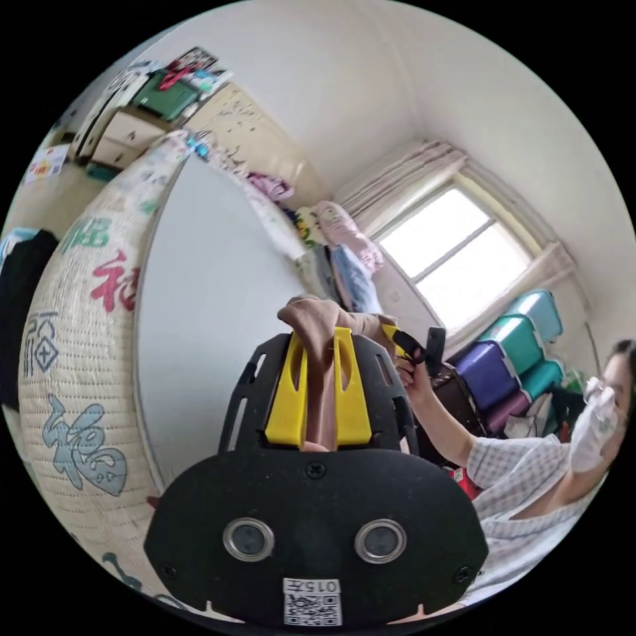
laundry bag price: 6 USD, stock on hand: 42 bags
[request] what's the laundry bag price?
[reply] The laundry bag price is 6 USD.
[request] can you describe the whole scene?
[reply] It's a cluttered bedroom seen through a fisheye lens, with a bed on the left that has a large pale grey board on it. A person in a checked top is on the right, near stacked colored storage bins and a bright curtained window. In front, a black gripper with yellow jaws holds a brownish cloth.
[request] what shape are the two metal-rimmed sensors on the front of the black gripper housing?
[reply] They're round.
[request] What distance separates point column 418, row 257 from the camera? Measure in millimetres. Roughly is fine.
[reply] 2067
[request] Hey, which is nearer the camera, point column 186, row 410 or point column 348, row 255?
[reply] point column 186, row 410
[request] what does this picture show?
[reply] A fisheye view of a bedroom, with a gripper holding a piece of brownish fabric over a bed.
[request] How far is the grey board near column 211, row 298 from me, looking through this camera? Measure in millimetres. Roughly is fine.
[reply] 294
